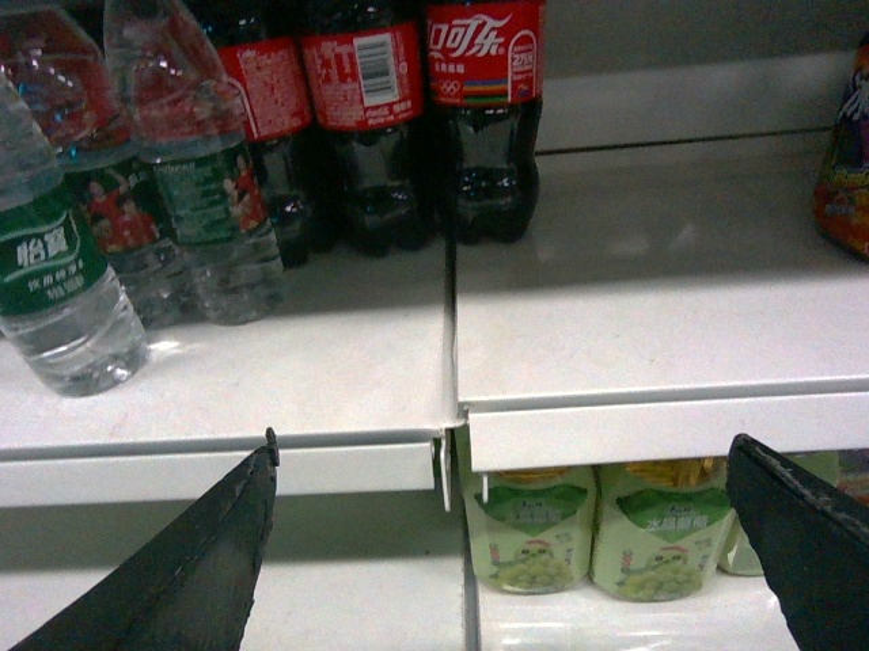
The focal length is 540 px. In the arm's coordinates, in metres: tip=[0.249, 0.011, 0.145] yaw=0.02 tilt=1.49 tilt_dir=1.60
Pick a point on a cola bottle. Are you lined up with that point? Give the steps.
Cola bottle: at (484, 44)
Spot straight below the gripper: below the image
Error right in the image ≈ 0.013 m
Error up in the image ≈ 0.301 m
Image right, in the arm's axes = (cos(yaw), sin(yaw)) = (cos(0.02), sin(0.02)) = (1.000, 0.020)
Image up, in the arm's axes = (-sin(yaw), cos(yaw)) = (-0.020, 1.000)
Move = error right * image right + error up * image up = 0.013 * (1.000, 0.020) + 0.301 * (-0.020, 1.000) = (0.007, 0.301) m
Target = tip + move = (0.249, 0.011) + (0.007, 0.301) = (0.256, 0.312) m
Distance to move = sqrt(0.007^2 + 0.301^2) = 0.301 m
Lined up (within 0.02 m)? 0.301 >= 0.02, so no
